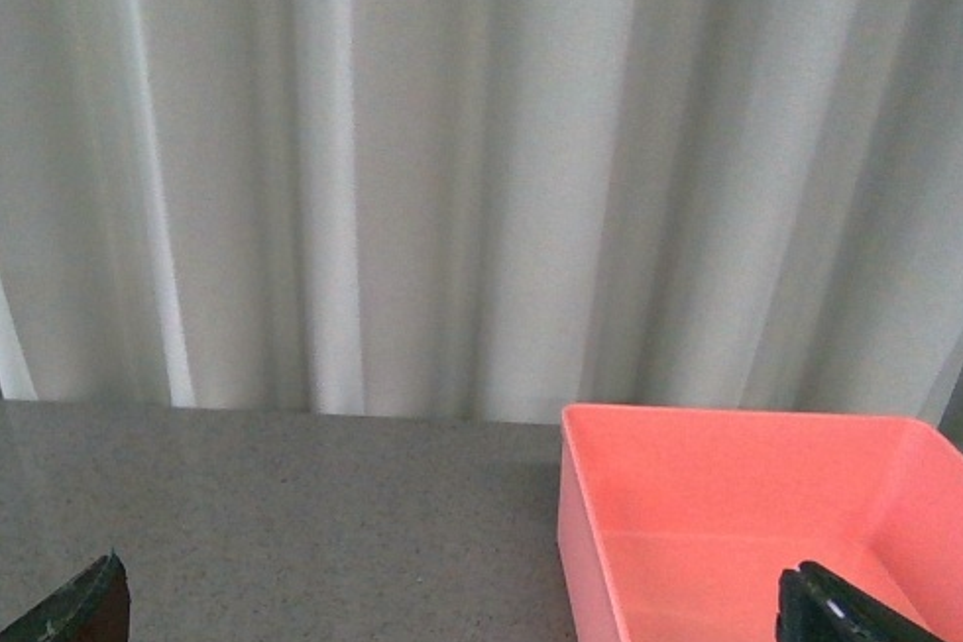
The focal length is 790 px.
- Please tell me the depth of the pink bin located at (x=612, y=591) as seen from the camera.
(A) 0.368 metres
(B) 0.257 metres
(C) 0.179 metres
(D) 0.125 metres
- (A)
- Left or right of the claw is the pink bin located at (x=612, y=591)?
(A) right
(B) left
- (A)
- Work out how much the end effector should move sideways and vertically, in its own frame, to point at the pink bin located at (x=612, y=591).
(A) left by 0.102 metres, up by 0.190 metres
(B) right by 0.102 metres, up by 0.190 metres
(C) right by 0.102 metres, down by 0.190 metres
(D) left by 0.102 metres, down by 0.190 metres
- (C)
